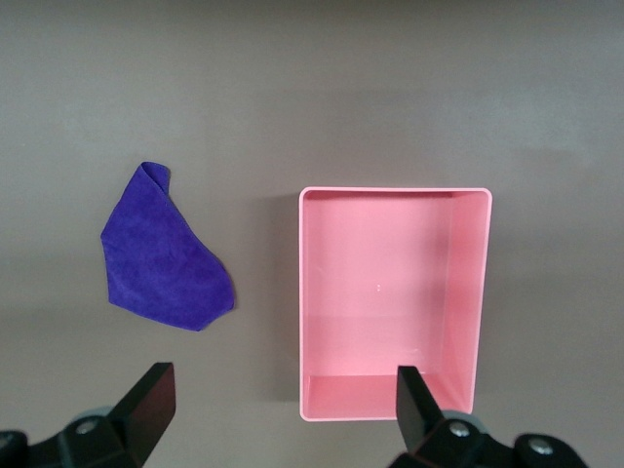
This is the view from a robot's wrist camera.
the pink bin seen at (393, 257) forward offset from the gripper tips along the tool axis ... 41.3 cm
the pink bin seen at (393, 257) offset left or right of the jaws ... 13.5 cm right
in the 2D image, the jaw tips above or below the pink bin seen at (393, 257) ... below
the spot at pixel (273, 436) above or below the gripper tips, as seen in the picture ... below
